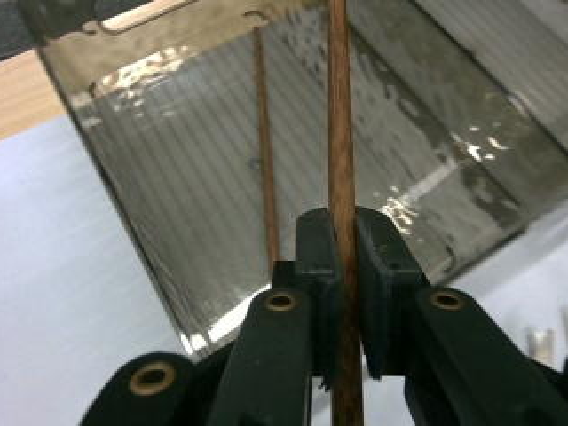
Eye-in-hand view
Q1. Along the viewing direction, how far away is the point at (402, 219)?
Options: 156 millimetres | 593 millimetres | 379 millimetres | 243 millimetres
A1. 243 millimetres

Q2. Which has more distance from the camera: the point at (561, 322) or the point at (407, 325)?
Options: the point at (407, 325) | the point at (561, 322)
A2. the point at (561, 322)

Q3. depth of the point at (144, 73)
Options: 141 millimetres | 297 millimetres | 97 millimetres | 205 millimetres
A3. 297 millimetres

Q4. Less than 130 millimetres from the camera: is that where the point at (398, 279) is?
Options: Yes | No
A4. Yes

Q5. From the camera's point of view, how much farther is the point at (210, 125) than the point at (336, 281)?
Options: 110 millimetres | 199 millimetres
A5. 199 millimetres

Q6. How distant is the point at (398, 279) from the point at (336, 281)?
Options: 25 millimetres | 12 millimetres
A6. 12 millimetres

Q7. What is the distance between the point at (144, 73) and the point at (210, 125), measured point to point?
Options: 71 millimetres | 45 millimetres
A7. 71 millimetres

